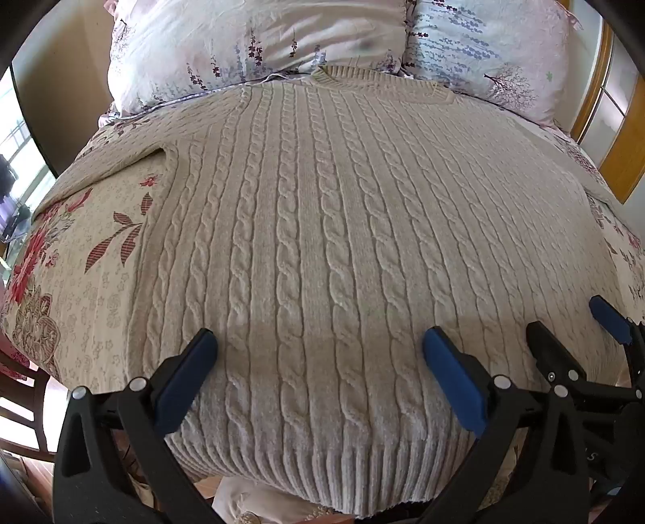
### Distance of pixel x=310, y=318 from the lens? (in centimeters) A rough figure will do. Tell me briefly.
From where the picture was taken, pixel x=310, y=318 is about 11 cm away.

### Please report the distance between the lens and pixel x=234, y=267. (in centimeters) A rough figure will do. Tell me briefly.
From where the picture was taken, pixel x=234, y=267 is about 13 cm away.

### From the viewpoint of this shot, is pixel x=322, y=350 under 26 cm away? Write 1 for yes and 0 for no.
1

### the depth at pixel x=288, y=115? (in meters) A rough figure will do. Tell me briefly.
The range from the camera to pixel x=288, y=115 is 0.23 m.

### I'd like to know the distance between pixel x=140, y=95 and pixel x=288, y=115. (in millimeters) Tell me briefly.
The distance from pixel x=140, y=95 to pixel x=288, y=115 is 304 mm.

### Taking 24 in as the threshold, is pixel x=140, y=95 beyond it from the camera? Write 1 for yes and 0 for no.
0

